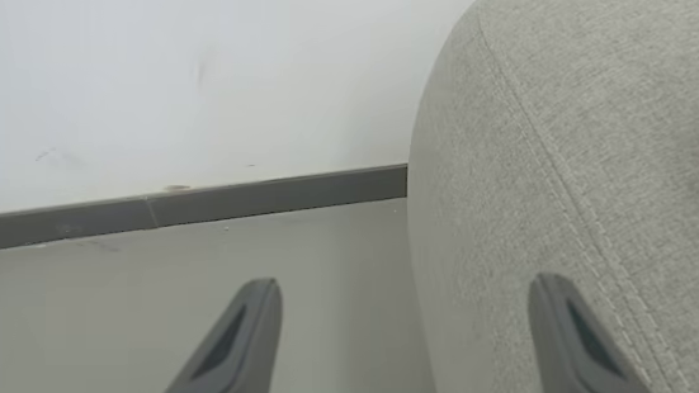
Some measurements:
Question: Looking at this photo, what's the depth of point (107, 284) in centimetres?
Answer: I'd say 69.9 centimetres.

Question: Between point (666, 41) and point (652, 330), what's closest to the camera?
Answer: Pretty sure it's point (652, 330).

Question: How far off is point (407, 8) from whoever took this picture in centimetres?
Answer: About 64.2 centimetres.

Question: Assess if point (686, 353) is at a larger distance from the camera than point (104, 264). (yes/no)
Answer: no

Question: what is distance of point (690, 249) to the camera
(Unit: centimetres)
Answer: I'd estimate 18.0 centimetres.

